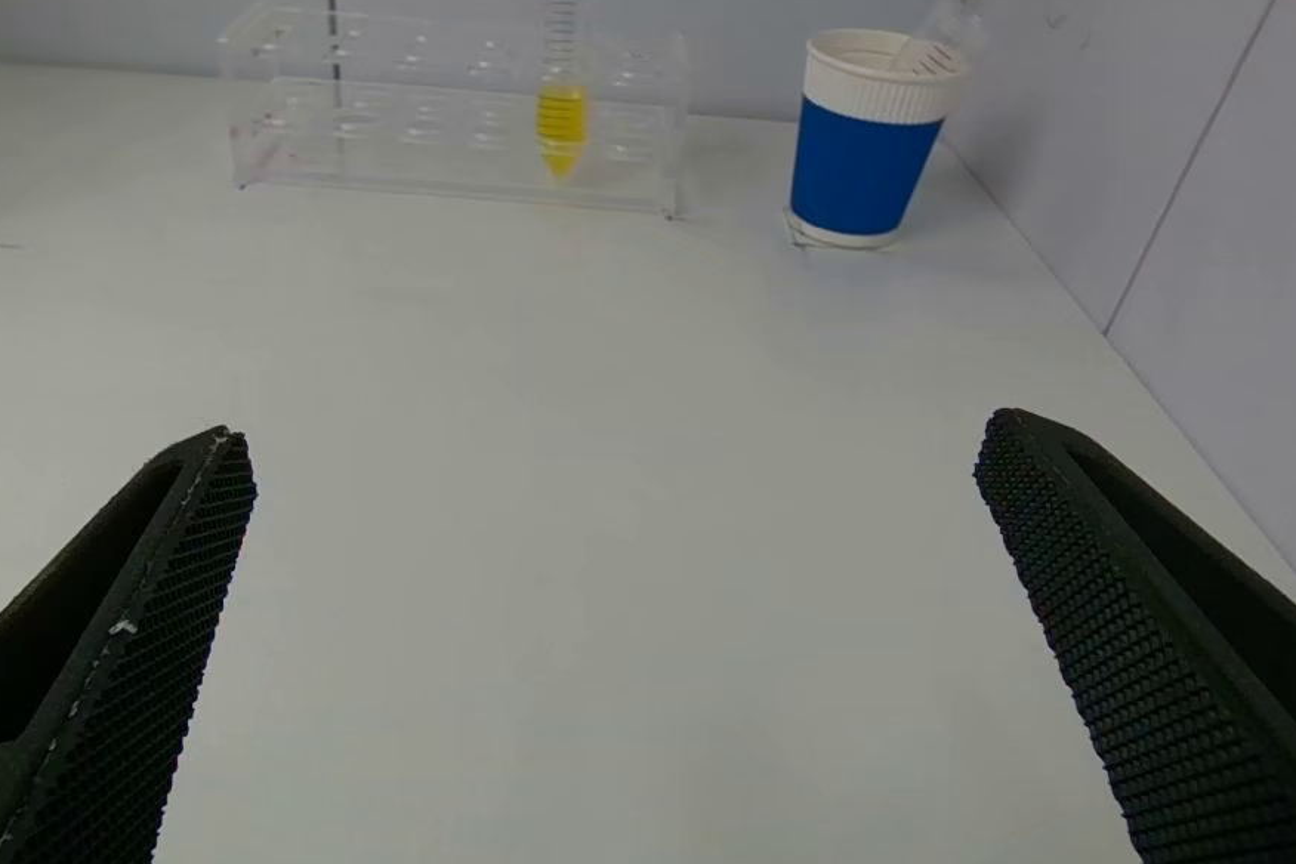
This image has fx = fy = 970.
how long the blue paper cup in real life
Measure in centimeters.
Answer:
11.0
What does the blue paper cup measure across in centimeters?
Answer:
6.3
